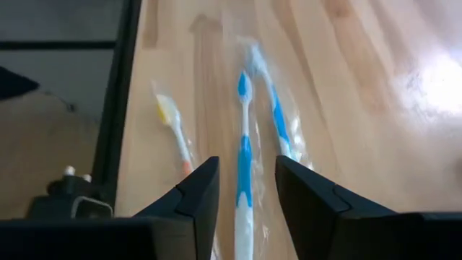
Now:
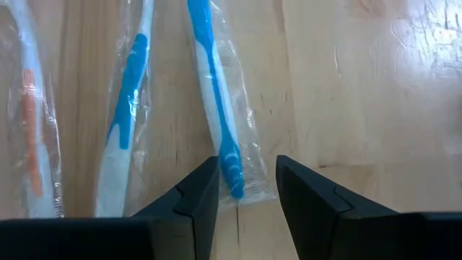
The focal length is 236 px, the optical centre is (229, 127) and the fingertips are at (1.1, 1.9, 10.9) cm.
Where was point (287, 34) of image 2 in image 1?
[329, 129]
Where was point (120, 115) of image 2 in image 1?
[244, 186]
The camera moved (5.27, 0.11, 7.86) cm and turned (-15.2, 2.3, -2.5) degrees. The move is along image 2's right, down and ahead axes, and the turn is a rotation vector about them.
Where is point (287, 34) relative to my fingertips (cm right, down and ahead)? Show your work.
Match in image 1: (329, 129)
Lens distortion: small
Without the rotation = (329, 129) rotated by (15.2, -2.3, 2.5) degrees = (322, 70)
Parallax in y = 70 - 34 = 36 px
Pixels from centre = 70 - 127 = -57 px
Depth = (focal length * move down - pixels from centre * move ahead) / parallax = (236 * 0.11 - (-57) * 7.86) / 36 = (25.96 - (-448.02)) / 36 = 473.98 / 36 = 13.2 cm
Right of the camera = (x - centre x) * depth / focal length = (287 - 229) * 13.2 / 236 = 3.2 cm
Down from the camera = (y - centre y) * depth / focal length = (34 - 127) * 13.2 / 236 = -5.2 cm
Offset = (right, down, depth) - fingertips = (3.2, -5.2, 13.2) - (1.1, 1.9, 10.9) = (2.1, -7.1, 2.3) cm
Would closing now pinch that exact spot? no
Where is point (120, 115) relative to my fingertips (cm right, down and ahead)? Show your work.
Match in image 1: (244, 186)
Lens distortion: small
Without the rotation = (244, 186) rotated by (15.2, -2.3, 2.5) degrees = (233, 123)
Parallax in x = 233 - 120 = 113 px
Pixels from centre = 233 - 229 = 4 px
Depth = (focal length * move right - pixels from centre * move ahead) / parallax = (236 * 5.27 - 4 * 7.86) / 113 = (1243.72 - 31.44) / 113 = 1212.28 / 113 = 10.7 cm
Right of the camera = (x - centre x) * depth / focal length = (120 - 229) * 10.7 / 236 = -4.9 cm
Down from the camera = (y - centre y) * depth / focal length = (115 - 127) * 10.7 / 236 = -0.5 cm
Offset = (right, down, depth) - fingertips = (-4.9, -0.5, 10.7) - (1.1, 1.9, 10.9) = (-6.0, -2.4, -0.2) cm
Would closing now pinch that exact spot? no
